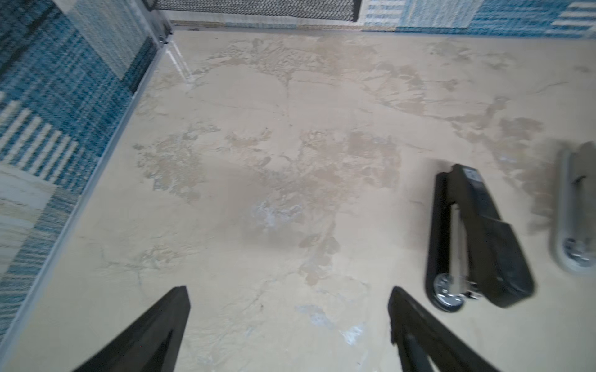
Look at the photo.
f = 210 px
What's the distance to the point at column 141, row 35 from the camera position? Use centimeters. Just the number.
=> 44.1
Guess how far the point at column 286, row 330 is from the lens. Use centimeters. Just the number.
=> 21.9
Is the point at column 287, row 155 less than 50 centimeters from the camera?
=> yes
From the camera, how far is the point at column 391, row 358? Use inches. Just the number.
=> 8.1
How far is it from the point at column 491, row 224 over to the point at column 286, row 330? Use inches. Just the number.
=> 8.6
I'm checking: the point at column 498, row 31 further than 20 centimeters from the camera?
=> yes
